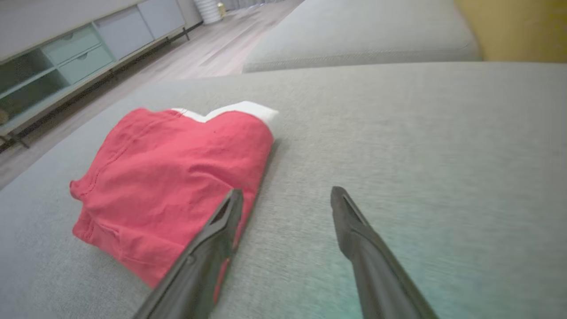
How far is the surface at (157, 214) from me, looking through this camera? Measure in metres. Format: JSON -> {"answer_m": 0.162}
Guess how far the surface at (493, 166) is from the lens. Measure in metres. Format: JSON -> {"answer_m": 0.154}
depth of the surface at (370, 305)
Measure in metres. Format: JSON -> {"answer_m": 0.063}
Camera distance of the surface at (218, 100)? Measure in metres. Format: JSON -> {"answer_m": 0.332}
